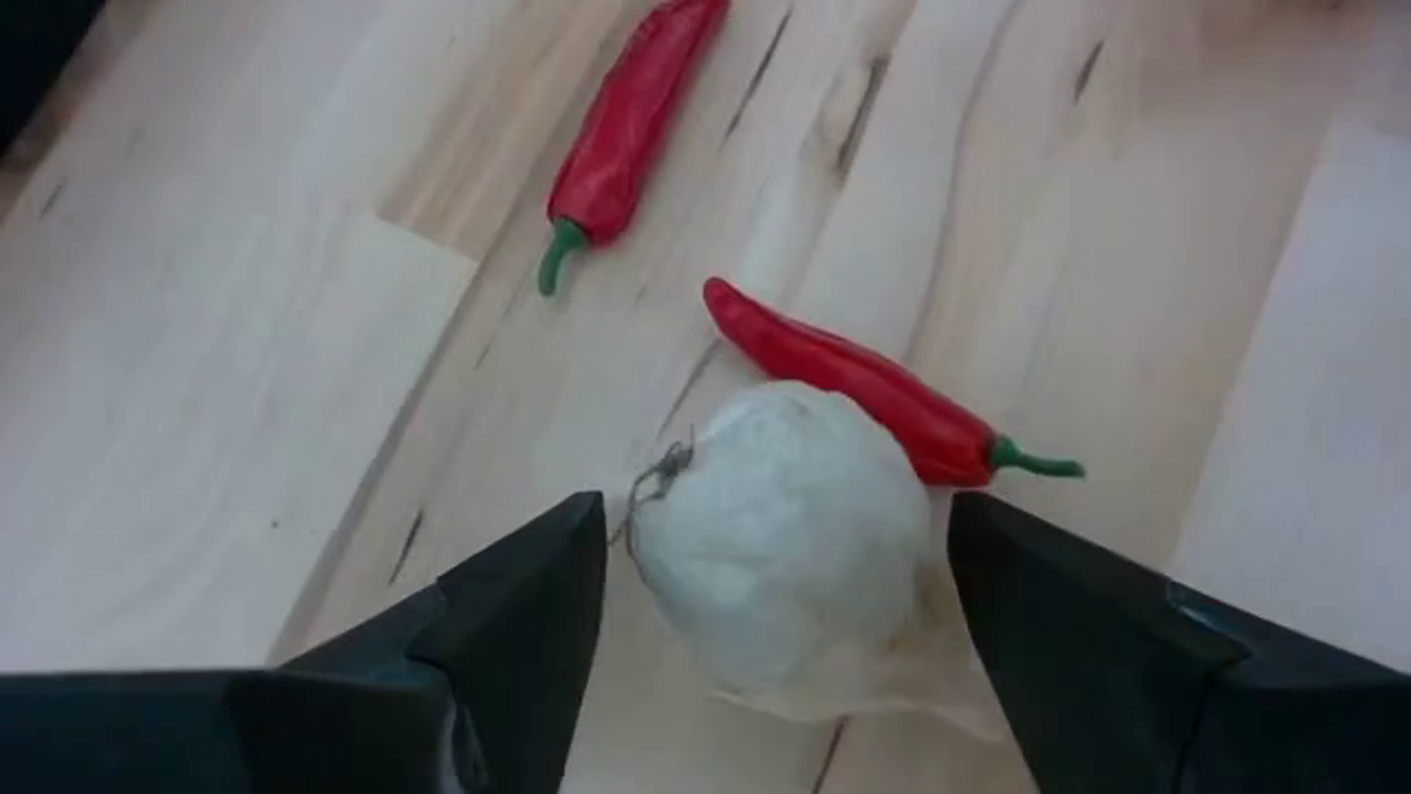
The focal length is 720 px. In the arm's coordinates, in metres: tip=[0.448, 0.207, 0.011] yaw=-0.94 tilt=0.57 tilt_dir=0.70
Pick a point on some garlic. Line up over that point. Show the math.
Garlic: at (785, 548)
Going straight down, the gripper lands at: (778, 529)
Offset right in the image ~ 0.000 m
Offset up in the image ~ -0.003 m
Image right, in the arm's axes = (cos(yaw), sin(yaw)) = (cos(-0.94), sin(-0.94)) = (0.590, -0.808)
Image up, in the arm's axes = (-sin(yaw), cos(yaw)) = (0.808, 0.590)
Move = offset right * image right + offset up * image up = 0.000 * (0.590, -0.808) + (-0.003) * (0.808, 0.590) = (-0.002, -0.002) m
Target = tip + move = (0.448, 0.207) + (-0.002, -0.002) = (0.446, 0.205) m
Distance to move = sqrt((-0.002)**2 + (-0.002)**2) = 0.003 m
Lined up before the move (within 0.02 m)? 0.003 < 0.02, so yes
